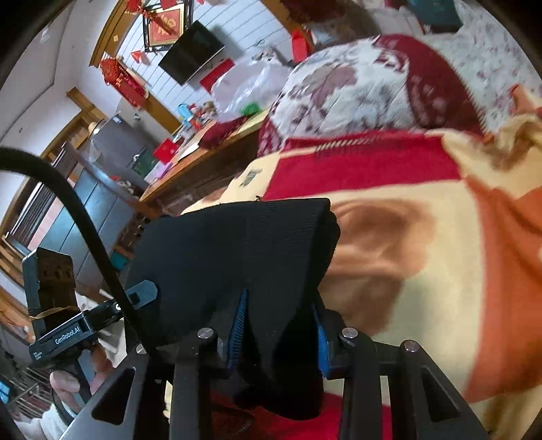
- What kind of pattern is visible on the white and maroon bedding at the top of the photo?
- A floral pattern
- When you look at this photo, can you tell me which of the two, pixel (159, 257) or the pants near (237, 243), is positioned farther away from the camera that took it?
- Pixel (159, 257).
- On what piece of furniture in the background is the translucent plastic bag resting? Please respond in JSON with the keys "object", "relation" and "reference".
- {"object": "translucent plastic bag", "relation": "on", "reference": "wooden table"}
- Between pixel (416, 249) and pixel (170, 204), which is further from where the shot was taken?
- Pixel (170, 204).
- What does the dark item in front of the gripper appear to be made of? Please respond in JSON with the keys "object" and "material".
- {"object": "dark item", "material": "fabric"}
